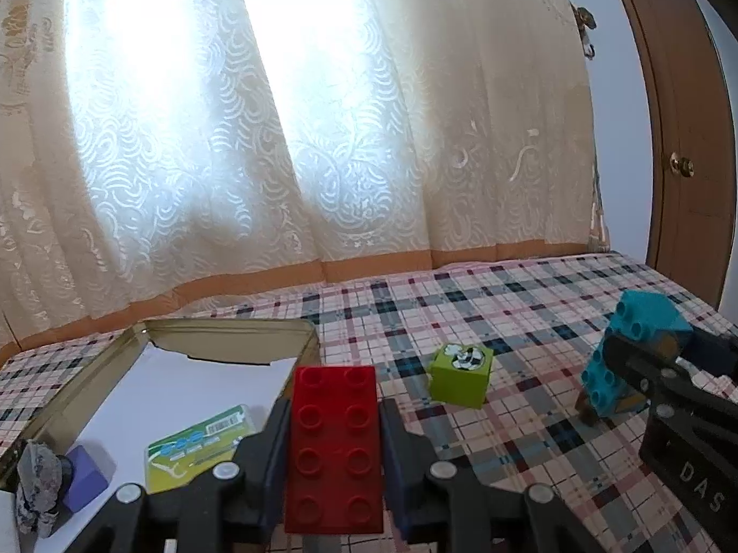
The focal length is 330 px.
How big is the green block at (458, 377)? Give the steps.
Actual size ≈ 4.2 cm
Endpoints: (454, 404), (463, 345)
Apparent size = √((463 − 454)² + (404 − 345)²) = 60 px
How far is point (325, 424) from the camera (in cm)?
10.6
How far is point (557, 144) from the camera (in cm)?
33.4
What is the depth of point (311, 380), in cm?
11.8
